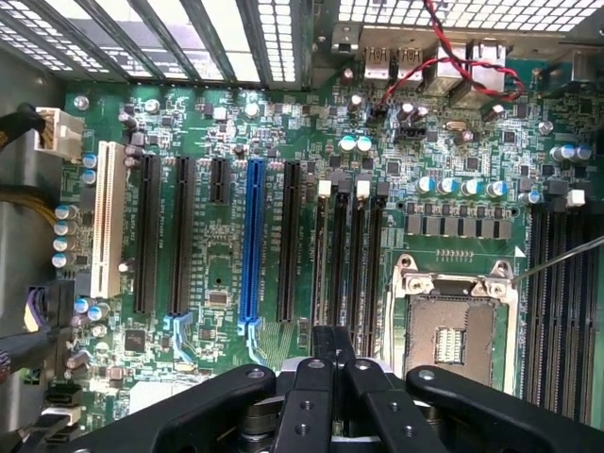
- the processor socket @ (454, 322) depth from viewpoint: 21.3 centimetres.
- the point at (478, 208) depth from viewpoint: 21.3 centimetres.
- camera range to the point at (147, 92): 21.6 centimetres.
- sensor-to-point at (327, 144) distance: 21.5 centimetres.
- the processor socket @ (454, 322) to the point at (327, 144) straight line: 12.6 centimetres.
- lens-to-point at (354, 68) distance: 21.3 centimetres.
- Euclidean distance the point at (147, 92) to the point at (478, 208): 20.3 centimetres.
